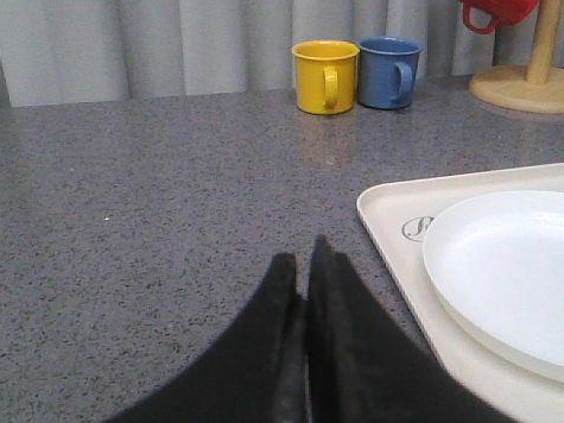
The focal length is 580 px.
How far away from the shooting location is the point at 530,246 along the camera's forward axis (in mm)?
412

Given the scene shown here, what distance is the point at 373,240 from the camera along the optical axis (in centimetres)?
41.8

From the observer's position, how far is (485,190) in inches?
19.05

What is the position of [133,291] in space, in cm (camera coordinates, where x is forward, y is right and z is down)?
(39.0, -9.6, 5.1)

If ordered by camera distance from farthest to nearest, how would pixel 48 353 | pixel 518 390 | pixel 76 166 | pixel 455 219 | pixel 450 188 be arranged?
pixel 76 166 → pixel 450 188 → pixel 455 219 → pixel 48 353 → pixel 518 390

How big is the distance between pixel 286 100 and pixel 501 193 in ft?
1.094

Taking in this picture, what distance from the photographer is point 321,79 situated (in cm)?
62.6

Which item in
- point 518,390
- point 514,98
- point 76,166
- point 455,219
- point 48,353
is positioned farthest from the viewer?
point 514,98

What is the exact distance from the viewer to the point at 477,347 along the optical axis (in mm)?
333

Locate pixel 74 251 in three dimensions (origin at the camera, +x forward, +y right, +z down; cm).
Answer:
(43.4, -14.9, 2.8)

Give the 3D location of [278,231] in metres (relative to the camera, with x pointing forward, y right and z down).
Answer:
(0.448, -0.003, 0.015)

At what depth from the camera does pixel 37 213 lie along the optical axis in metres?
0.483

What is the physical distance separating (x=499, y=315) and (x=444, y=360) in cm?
5.8

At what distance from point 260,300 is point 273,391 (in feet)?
0.101

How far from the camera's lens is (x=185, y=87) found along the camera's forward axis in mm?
722

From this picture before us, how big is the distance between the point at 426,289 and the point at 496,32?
0.517 metres

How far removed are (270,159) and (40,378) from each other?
29.1cm

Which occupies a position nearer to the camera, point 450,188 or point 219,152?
point 450,188

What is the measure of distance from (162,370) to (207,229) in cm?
14.2

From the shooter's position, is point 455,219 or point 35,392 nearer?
point 35,392

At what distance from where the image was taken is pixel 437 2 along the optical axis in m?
0.726

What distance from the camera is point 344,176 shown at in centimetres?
52.2

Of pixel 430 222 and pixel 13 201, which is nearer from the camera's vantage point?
pixel 430 222
